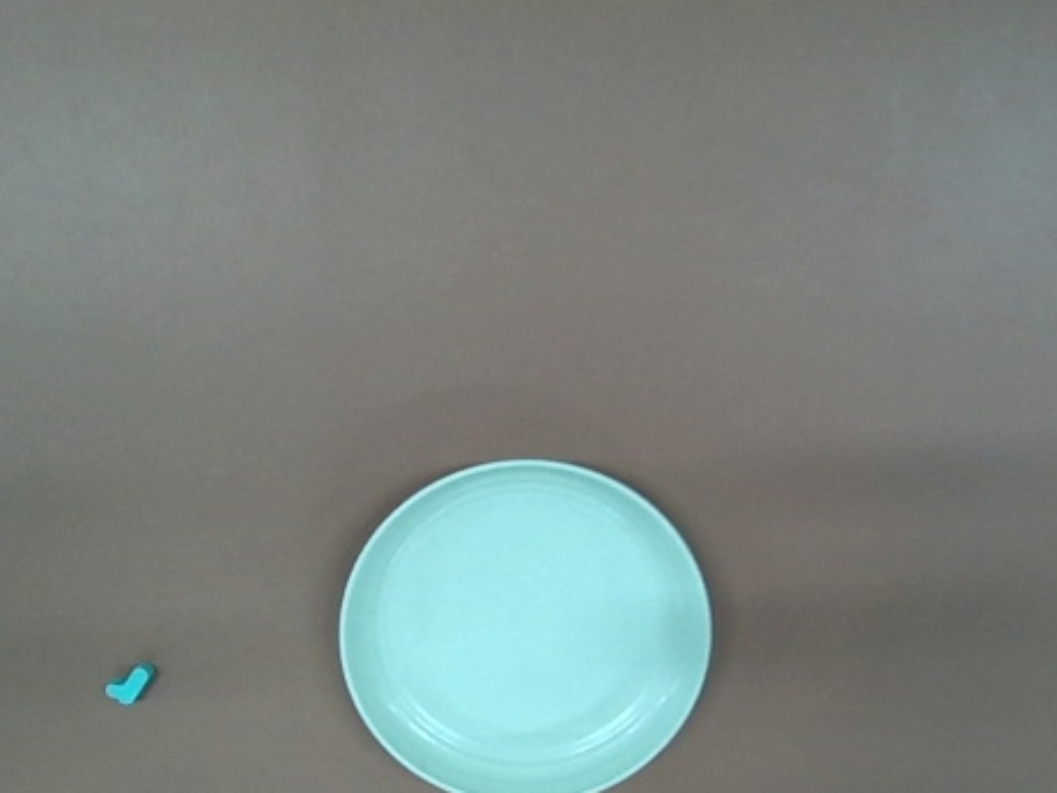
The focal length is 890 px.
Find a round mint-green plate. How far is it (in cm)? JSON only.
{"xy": [527, 628], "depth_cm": 49.4}
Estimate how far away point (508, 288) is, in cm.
44.9
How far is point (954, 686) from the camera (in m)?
0.516
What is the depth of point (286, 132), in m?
0.426
